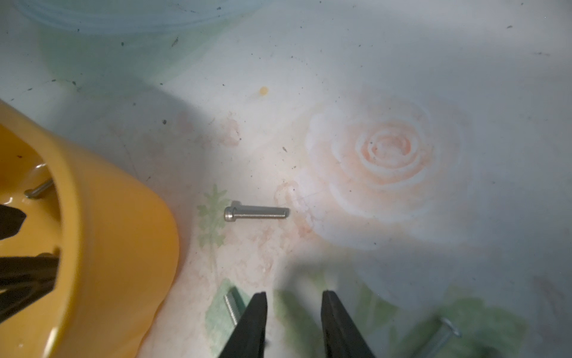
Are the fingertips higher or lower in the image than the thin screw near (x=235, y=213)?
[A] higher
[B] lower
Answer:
B
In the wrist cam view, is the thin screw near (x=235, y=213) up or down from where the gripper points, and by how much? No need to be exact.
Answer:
Up: 2 cm
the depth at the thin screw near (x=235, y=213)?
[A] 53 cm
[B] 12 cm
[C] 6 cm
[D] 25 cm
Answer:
B
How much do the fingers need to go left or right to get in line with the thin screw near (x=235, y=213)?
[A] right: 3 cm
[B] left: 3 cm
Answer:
B
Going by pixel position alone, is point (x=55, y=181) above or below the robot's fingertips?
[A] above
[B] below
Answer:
A
